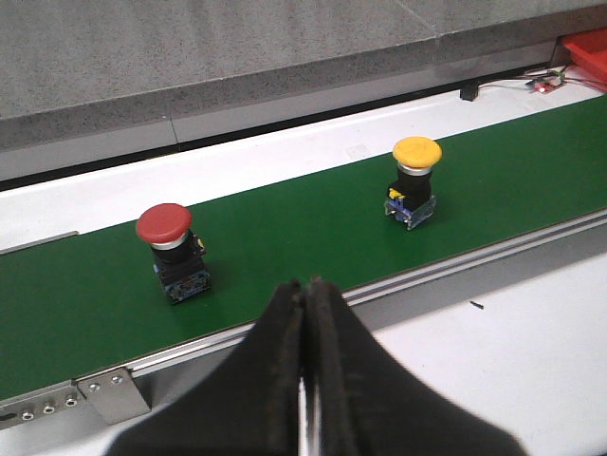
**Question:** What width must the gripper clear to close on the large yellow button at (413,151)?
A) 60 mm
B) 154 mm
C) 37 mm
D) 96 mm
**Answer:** C

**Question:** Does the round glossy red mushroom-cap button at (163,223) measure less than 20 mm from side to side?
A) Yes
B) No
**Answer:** B

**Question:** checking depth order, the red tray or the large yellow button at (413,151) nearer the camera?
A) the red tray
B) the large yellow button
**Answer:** B

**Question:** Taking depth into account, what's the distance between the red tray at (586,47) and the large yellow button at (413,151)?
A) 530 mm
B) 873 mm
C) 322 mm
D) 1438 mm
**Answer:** A

